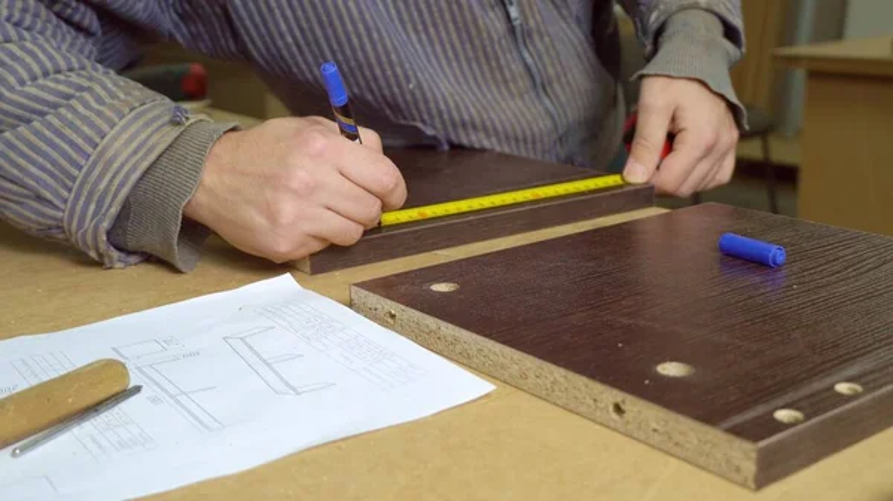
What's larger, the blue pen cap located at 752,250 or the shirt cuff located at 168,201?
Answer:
shirt cuff
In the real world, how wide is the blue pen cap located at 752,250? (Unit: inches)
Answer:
0.6
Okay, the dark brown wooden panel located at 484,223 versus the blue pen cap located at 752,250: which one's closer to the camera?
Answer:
blue pen cap
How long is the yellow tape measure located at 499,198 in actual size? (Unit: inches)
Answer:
7.5
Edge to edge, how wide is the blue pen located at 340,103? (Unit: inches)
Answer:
0.5
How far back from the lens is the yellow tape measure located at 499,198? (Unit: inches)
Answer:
44.8
